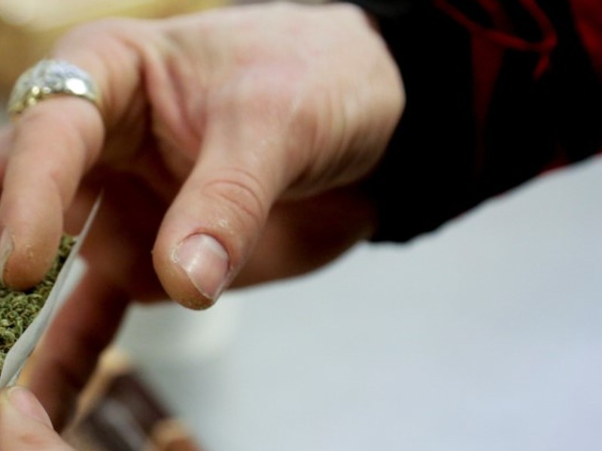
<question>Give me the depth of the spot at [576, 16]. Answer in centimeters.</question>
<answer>approx. 41 cm</answer>
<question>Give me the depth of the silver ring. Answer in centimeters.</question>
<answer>approx. 39 cm</answer>
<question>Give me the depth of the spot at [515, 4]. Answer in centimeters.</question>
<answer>approx. 41 cm</answer>
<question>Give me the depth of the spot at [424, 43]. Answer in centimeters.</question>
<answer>approx. 42 cm</answer>
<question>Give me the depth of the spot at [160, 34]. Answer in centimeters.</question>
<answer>approx. 42 cm</answer>
